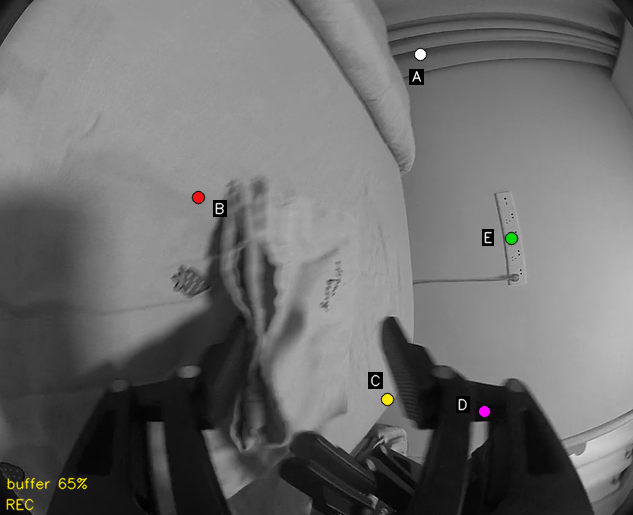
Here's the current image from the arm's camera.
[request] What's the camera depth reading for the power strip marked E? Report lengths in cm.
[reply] approx. 91.9cm
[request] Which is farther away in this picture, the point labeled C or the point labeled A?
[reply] the point labeled A
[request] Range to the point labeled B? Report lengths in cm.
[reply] approx. 12.7cm
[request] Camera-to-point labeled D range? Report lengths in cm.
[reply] approx. 6.0cm
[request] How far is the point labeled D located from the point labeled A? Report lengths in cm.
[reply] approx. 159.1cm
